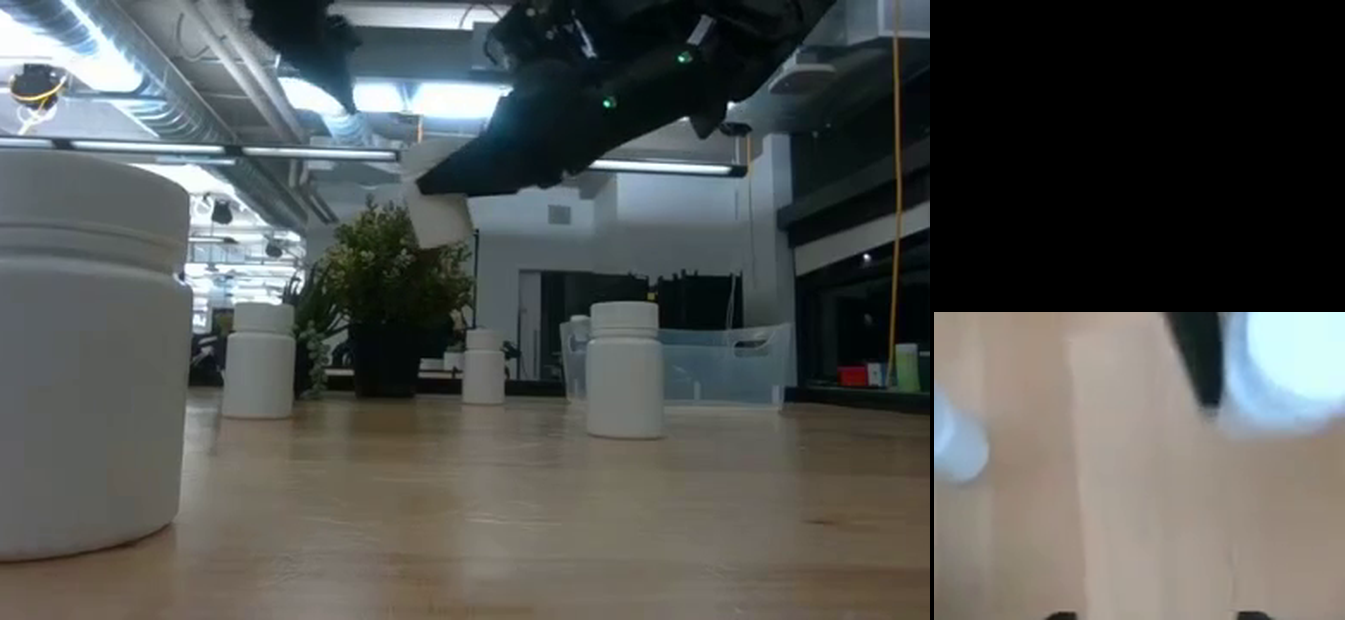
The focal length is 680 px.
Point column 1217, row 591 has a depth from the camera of 32.7cm.
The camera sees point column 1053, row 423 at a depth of 36.6cm.
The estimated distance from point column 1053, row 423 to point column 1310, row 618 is 16.4cm.
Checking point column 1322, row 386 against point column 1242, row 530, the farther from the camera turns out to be point column 1242, row 530.
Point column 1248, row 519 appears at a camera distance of 33.4cm.
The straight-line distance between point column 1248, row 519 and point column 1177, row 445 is 5.2cm.
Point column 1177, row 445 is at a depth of 35.0cm.
